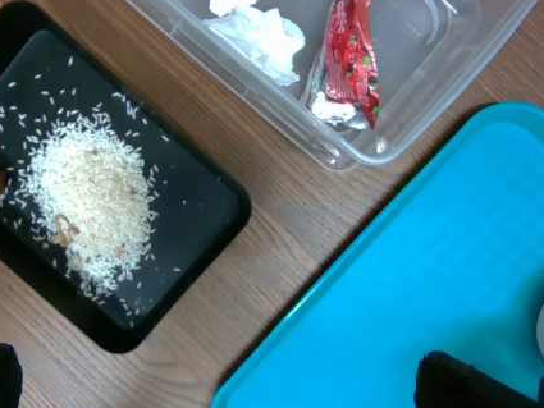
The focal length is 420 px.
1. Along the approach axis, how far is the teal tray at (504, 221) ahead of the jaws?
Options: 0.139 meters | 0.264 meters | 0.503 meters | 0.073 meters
0.264 meters
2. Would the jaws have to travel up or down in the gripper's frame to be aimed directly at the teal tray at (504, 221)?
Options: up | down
down
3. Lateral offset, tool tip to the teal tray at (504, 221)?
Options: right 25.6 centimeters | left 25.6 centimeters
right 25.6 centimeters
